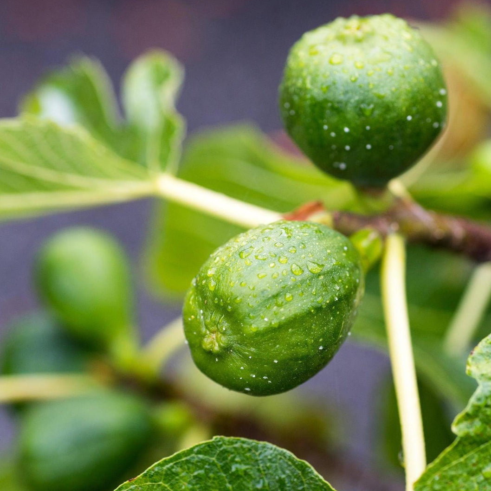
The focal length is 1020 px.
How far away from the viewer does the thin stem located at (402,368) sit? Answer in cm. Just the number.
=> 20.4
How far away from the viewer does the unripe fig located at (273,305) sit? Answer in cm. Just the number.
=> 18.8
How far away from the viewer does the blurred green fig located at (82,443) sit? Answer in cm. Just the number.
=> 28.7
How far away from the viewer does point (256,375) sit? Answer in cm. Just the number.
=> 18.9
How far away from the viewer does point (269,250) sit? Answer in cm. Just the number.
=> 19.2
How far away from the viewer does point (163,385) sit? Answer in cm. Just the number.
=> 32.7
